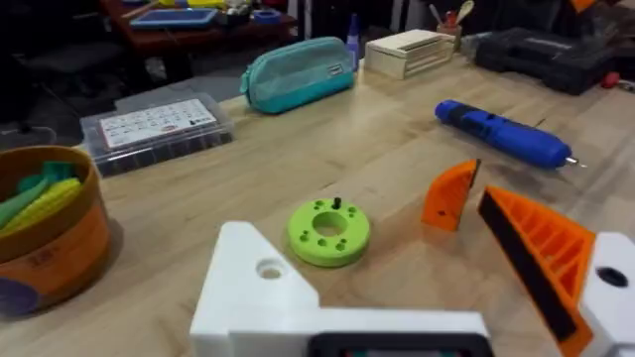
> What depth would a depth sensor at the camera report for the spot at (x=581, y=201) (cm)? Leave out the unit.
45.7
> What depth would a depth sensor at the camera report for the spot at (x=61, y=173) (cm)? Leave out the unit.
33.4
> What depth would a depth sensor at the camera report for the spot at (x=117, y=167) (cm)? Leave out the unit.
48.5
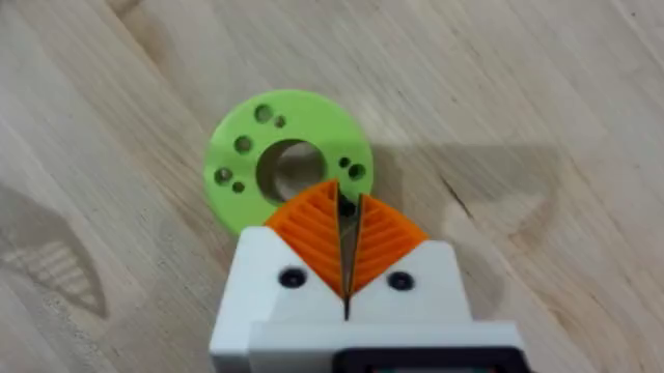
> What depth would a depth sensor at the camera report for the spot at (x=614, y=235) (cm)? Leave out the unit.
22.7
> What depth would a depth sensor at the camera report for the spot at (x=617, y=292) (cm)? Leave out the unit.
22.6
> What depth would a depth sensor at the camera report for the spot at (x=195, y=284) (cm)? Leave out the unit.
22.8
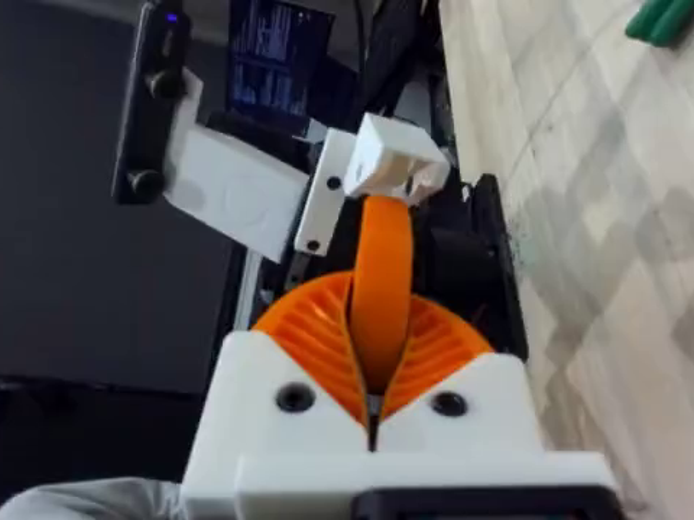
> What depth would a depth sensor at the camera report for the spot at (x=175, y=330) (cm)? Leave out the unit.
231.6
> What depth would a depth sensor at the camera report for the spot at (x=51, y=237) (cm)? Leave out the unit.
232.9
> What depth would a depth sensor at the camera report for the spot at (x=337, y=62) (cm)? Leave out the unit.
217.8
